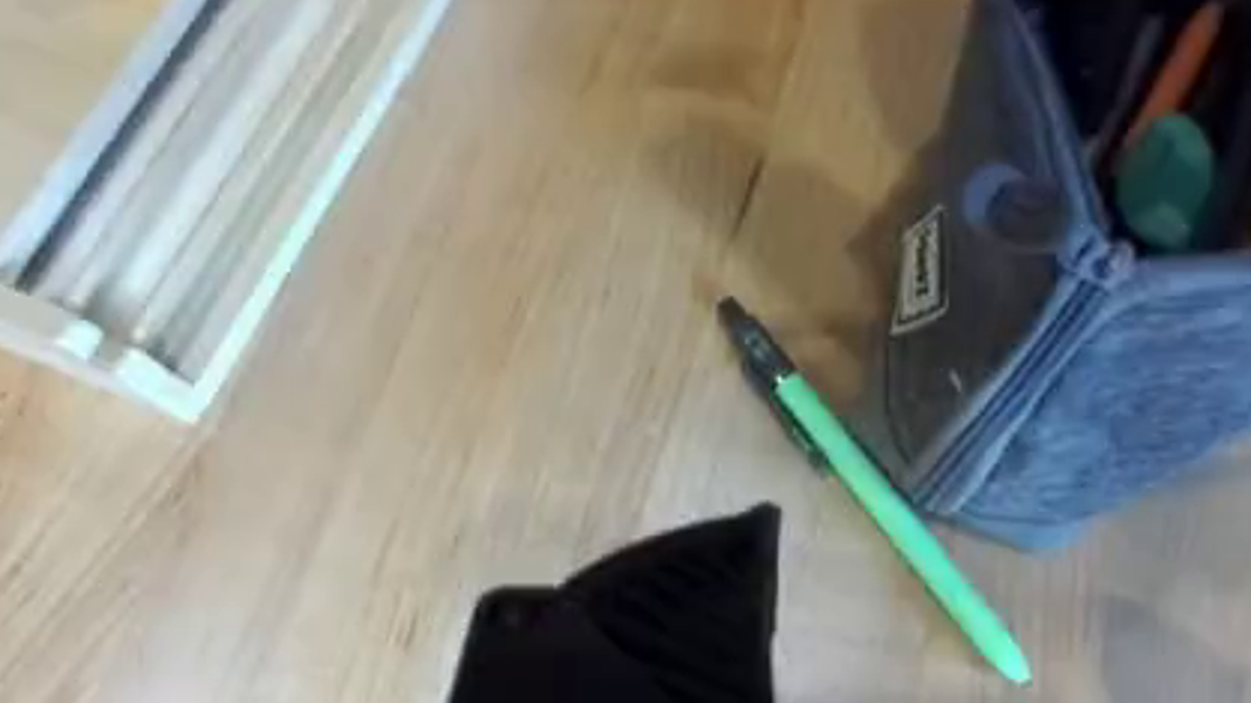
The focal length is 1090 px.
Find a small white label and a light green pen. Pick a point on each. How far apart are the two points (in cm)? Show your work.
Small white label: pixel (908, 321), depth: about 30.4 cm
Light green pen: pixel (809, 420), depth: about 33.0 cm
Gap in the image plane: about 3.7 cm
Depth gap = 33.0 - 30.4 = 2.6 cm
Total distance = sqrt(gap in the image plane^2 + depth gap^2) = sqrt(3.7^2 + 2.6^2) = 4.5 cm
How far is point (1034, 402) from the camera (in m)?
0.27
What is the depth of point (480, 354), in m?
0.35
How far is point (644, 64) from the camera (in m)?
0.38
